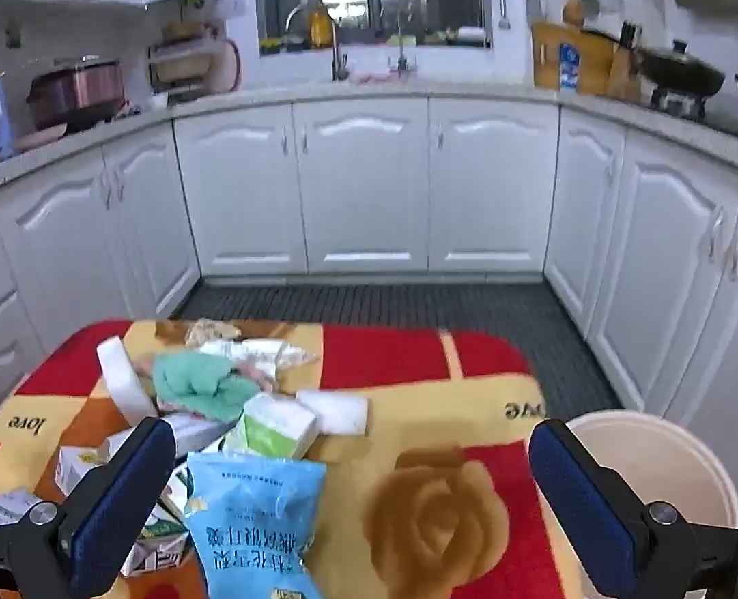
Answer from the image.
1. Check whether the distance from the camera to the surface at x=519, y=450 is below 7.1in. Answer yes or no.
no
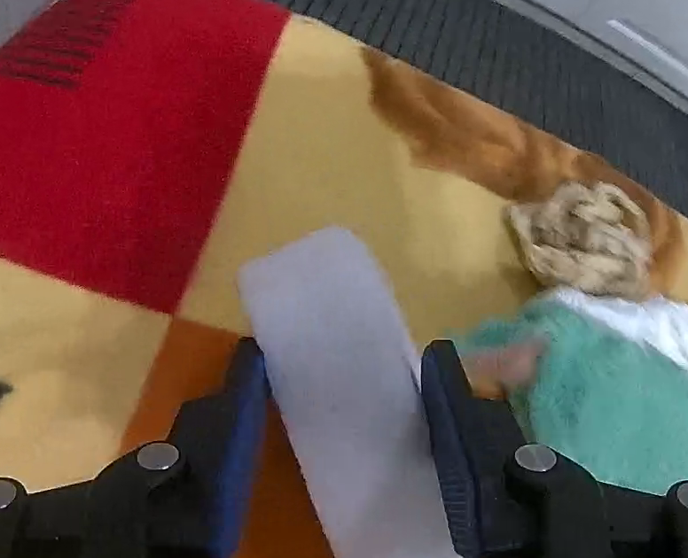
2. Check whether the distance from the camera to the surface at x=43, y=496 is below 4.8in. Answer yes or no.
yes
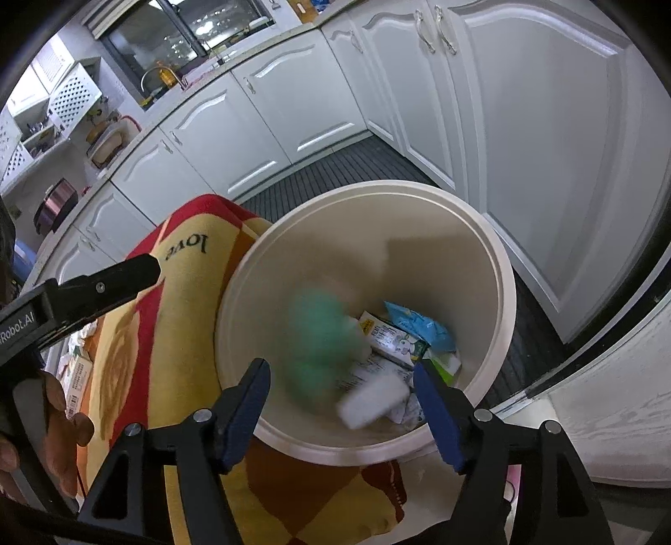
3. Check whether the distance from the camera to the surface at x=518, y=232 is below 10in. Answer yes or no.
no
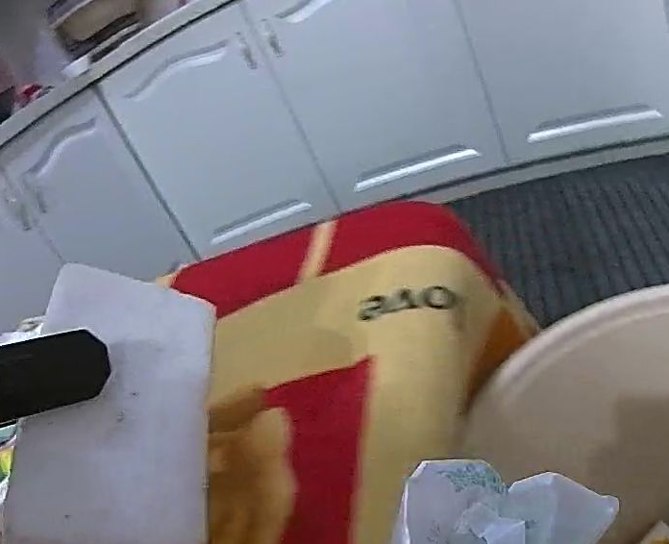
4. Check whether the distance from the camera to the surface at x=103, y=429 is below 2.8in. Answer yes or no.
no
